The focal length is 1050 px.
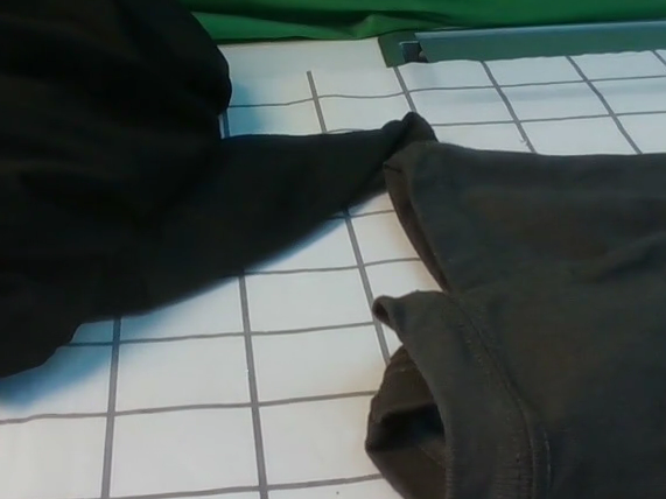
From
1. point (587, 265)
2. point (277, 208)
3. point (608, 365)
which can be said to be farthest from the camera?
point (277, 208)

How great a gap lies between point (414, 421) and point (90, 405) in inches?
4.32

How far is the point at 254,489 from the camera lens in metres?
0.313

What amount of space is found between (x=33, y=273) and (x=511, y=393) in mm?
159

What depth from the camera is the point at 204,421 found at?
0.339 m

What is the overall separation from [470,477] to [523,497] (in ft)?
0.047

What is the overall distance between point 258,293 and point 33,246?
0.095 meters

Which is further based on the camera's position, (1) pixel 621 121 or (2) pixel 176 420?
(1) pixel 621 121

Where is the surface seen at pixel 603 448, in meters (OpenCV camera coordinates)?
(0.071, 0.052, 0.276)

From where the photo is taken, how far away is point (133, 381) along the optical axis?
356 mm

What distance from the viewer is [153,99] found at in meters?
0.435

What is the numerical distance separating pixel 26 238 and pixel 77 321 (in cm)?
3.6

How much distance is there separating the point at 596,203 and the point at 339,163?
0.369ft

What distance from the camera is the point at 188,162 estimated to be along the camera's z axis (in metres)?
0.432

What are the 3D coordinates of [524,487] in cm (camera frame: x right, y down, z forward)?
(5.0, 6.2, 27.3)

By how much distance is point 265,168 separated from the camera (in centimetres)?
46.4

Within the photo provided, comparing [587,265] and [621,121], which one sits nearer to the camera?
[587,265]

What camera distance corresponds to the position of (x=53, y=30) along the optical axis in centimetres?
40.1

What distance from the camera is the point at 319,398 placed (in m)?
0.349

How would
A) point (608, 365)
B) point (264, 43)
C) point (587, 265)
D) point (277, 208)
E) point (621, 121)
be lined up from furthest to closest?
point (264, 43)
point (621, 121)
point (277, 208)
point (587, 265)
point (608, 365)

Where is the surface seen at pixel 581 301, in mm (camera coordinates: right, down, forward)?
(78, 16, 333)

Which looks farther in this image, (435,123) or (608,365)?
(435,123)

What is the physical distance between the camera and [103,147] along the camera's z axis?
1.260 ft
